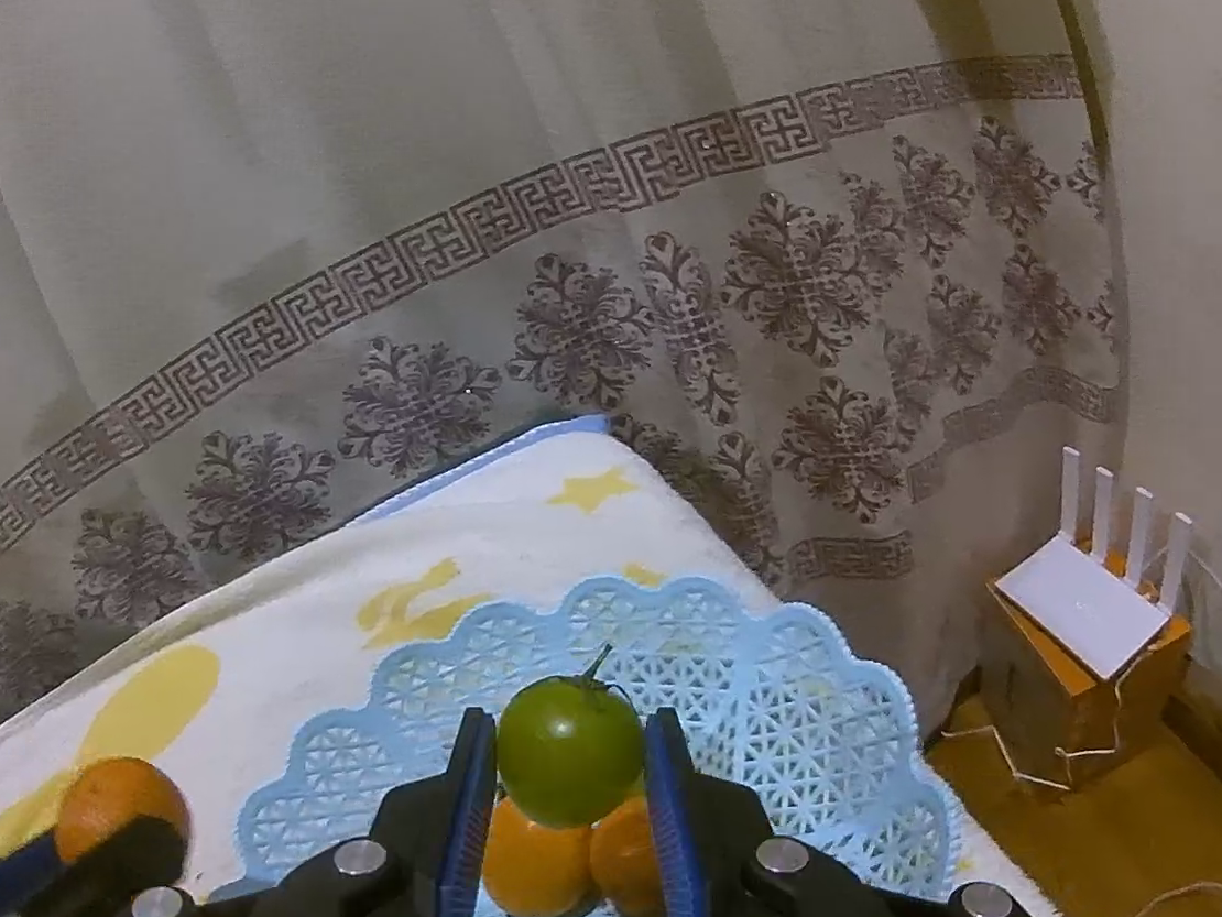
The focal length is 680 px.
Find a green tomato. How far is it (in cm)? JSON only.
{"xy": [568, 735], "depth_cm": 12.0}
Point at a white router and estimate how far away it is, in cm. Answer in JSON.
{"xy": [1094, 611], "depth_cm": 65.1}
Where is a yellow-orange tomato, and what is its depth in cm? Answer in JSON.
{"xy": [537, 870], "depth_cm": 18.2}
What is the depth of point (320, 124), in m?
0.41
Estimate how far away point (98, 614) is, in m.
0.53
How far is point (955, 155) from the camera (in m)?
0.54
